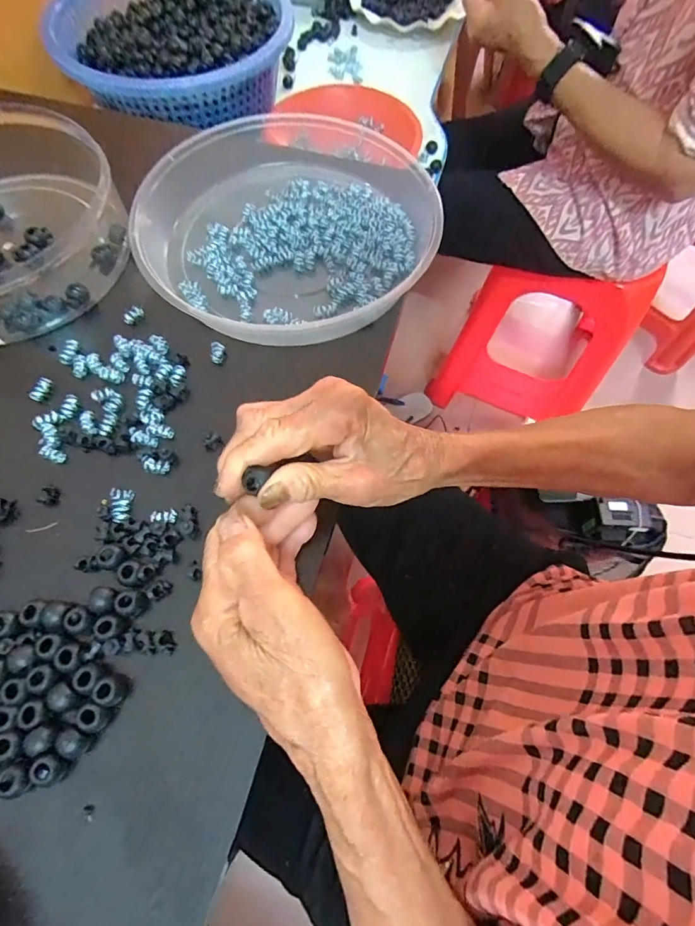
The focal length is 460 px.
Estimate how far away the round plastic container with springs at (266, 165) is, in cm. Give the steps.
Edge pixels: (128, 225), (443, 225)
Actual span ≈ 25.6 cm
Span in pixels = 443 − 128 = 315 px
Distance from the camera = focal length × actual span / span in pixels = 460 × 25.6 / 315 = 37.4 cm
